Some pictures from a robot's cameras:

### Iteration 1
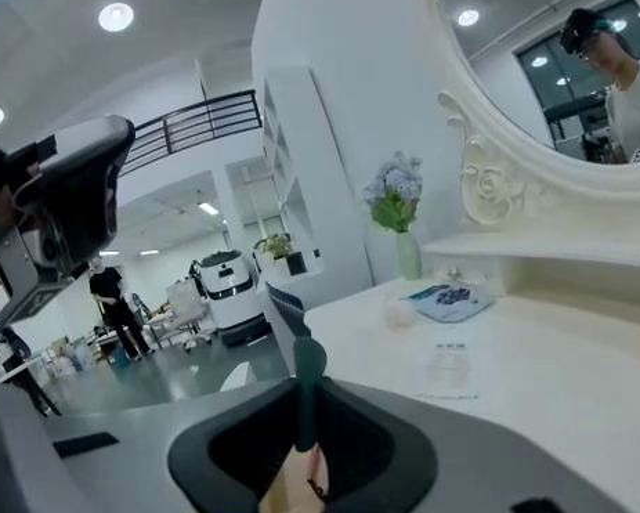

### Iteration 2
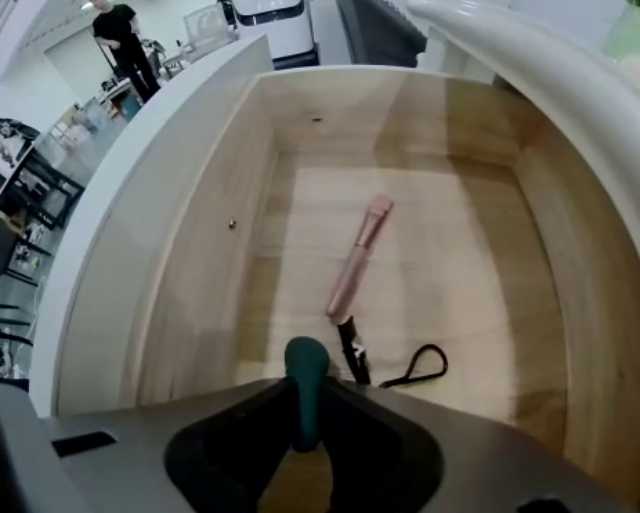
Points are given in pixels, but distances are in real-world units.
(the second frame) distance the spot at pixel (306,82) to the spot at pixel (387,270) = 6.7 inches
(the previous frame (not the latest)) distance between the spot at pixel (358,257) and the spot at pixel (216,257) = 65.2 inches
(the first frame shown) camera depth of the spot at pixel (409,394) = 7.0 inches
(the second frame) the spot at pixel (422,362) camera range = 4.5 inches
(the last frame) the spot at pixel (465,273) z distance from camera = 5.4 inches
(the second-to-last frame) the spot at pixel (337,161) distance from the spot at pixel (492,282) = 36.0 inches
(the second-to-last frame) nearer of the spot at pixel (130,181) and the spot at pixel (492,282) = the spot at pixel (492,282)
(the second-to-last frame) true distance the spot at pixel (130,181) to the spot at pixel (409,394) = 153.0 inches
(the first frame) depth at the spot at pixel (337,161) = 40.2 inches
